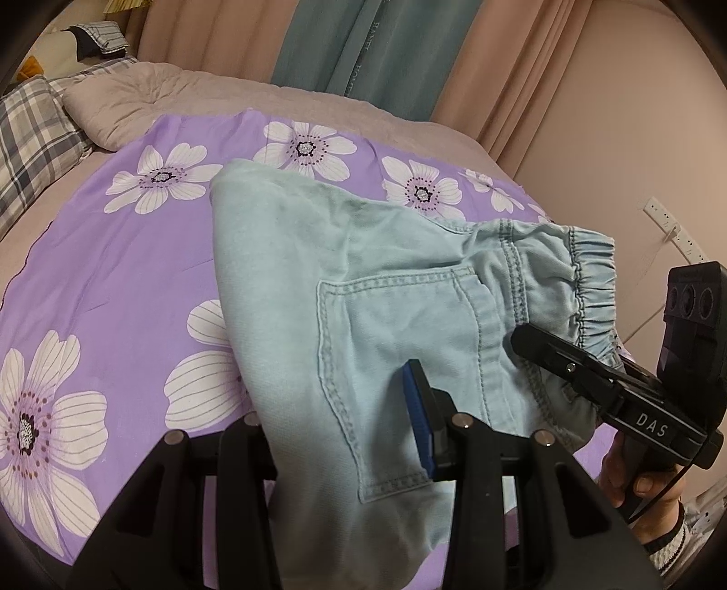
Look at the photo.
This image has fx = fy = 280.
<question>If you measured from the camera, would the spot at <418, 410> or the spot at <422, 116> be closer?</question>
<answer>spot at <418, 410></answer>
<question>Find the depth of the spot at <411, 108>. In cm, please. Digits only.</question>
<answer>117.0</answer>
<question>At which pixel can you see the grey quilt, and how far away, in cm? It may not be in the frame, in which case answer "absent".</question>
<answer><181, 91>, 64.5 cm</answer>
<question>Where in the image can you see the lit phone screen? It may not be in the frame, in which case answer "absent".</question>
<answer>absent</answer>
